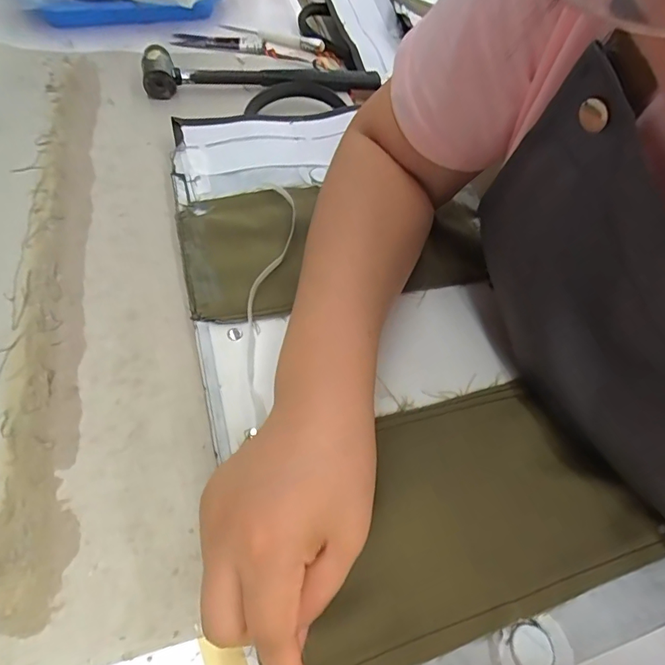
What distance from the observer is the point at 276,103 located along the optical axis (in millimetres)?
454

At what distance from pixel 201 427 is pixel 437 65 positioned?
0.821 ft

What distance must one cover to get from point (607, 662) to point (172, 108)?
0.53 meters

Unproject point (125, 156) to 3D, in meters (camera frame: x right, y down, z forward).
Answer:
(-0.182, -0.155, 0.404)

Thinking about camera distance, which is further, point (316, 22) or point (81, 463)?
point (316, 22)

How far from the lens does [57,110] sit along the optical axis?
16.95 inches

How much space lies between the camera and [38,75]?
456 millimetres

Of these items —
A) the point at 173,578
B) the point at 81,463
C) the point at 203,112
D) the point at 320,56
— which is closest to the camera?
the point at 173,578

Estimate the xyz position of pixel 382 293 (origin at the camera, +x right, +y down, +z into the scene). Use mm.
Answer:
(29, -23, 270)

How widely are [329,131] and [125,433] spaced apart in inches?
12.65

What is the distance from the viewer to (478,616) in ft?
0.75

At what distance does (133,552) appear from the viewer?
0.24 meters

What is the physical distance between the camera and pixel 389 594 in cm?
23.1

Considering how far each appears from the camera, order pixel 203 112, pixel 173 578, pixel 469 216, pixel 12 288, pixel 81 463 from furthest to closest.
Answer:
1. pixel 203 112
2. pixel 469 216
3. pixel 12 288
4. pixel 81 463
5. pixel 173 578

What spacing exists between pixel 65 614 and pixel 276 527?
0.413ft

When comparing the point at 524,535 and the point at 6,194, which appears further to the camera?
the point at 6,194

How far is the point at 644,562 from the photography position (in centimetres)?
24.7

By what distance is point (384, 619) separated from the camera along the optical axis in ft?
0.74

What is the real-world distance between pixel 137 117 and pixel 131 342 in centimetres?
26.7

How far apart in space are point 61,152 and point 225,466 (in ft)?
1.11

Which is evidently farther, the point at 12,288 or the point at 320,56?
the point at 320,56

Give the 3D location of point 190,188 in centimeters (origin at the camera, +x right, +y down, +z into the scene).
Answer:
(-11.6, -11.8, 37.6)

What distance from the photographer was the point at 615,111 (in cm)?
18.9
